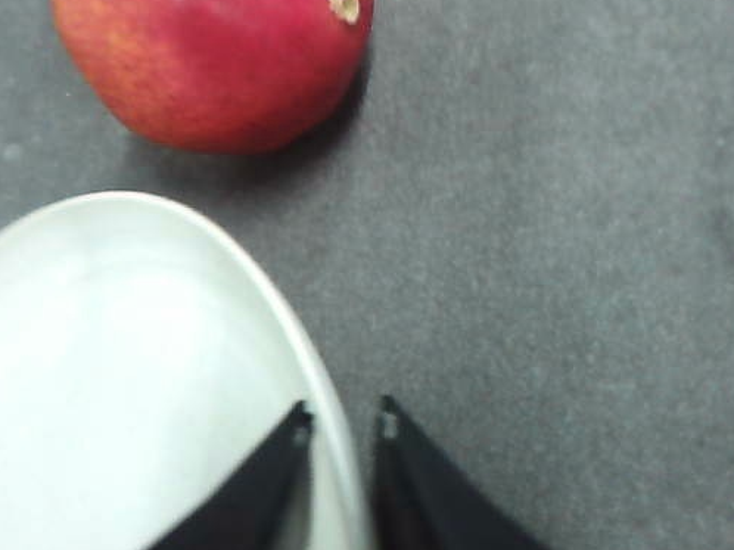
Prompt: Where along the depth axis is pixel 143,485, counting from the camera?
Response: 161 mm

Prompt: Work out how far pixel 292,245 is from pixel 236,55.
Response: 60 mm

Prompt: Please tell me the depth of pixel 5,270 as seen from the camera.
Response: 190 mm

Prompt: is pixel 236,55 more distant from the lens than pixel 438,496
True or false?
Response: true

Prompt: Estimate the camera's range to pixel 292,245.
Response: 192 mm

Prompt: Distance from camera to pixel 74,241: does it exceed 300 mm? True or false?
Response: false

Prompt: For this image, is pixel 612,336 less than 300 mm away from the camera? True or false?
Response: true

